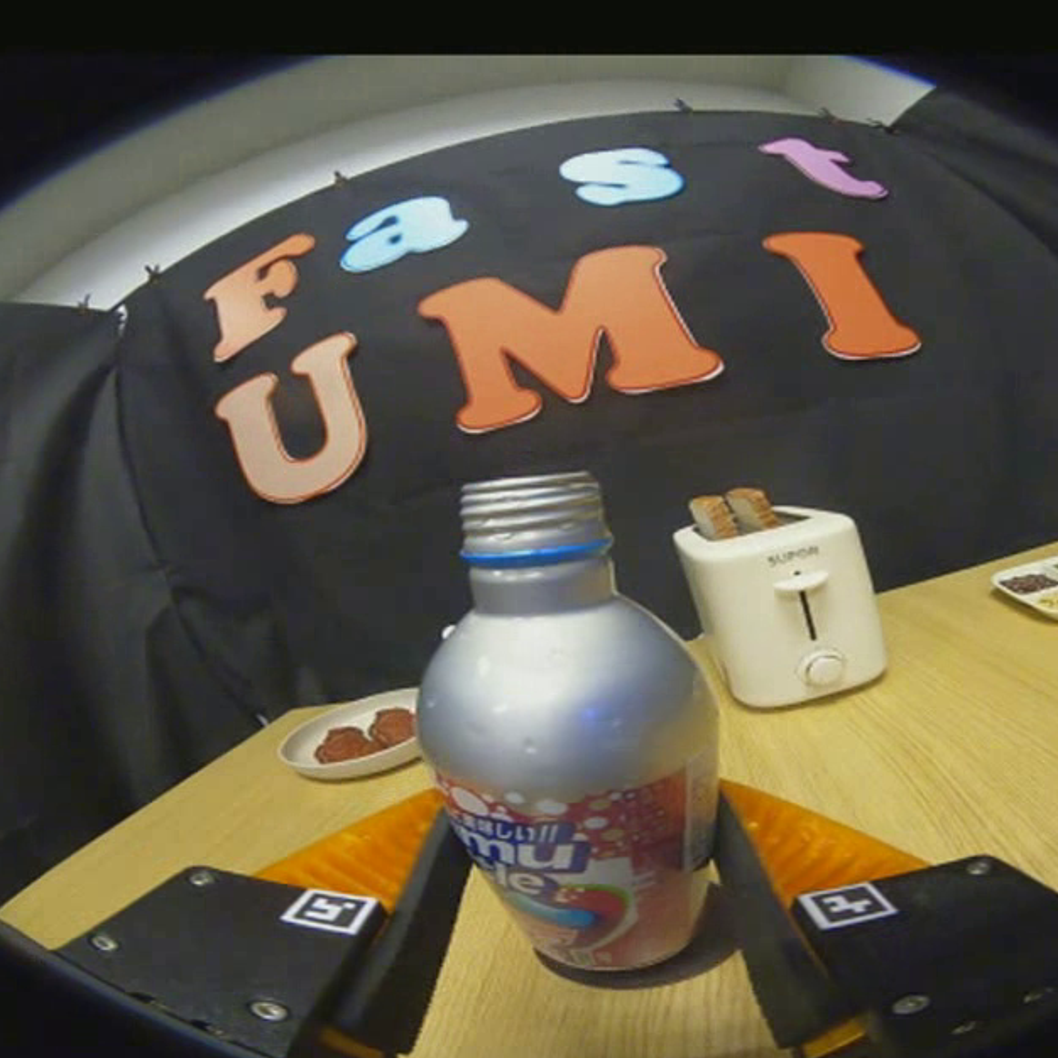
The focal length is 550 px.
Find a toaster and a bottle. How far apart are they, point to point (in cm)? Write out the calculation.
Toaster: pixel (779, 583), depth ≈ 39.0 cm
Bottle: pixel (568, 697), depth ≈ 9.7 cm
Offset across the image ≈ 15.6 cm
Depth offset = 39.0 - 9.7 = 29.3 cm
Straight-line distance = sqrt(offset across the image^2 + depth offset^2) = sqrt(15.6^2 + 29.3^2) = 33.2 cm
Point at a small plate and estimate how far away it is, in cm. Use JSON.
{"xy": [298, 747], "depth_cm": 60.1}
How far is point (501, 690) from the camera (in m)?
0.099
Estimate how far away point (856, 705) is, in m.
0.373
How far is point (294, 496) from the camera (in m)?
0.864
